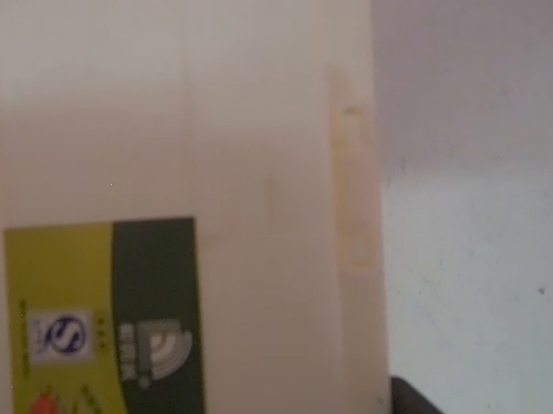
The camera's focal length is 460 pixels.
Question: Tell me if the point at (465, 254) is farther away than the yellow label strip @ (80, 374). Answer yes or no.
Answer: yes

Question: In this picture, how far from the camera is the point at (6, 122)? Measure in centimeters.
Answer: 6.0 centimeters

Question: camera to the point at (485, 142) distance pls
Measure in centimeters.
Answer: 20.2 centimeters

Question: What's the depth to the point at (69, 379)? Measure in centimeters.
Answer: 6.4 centimeters

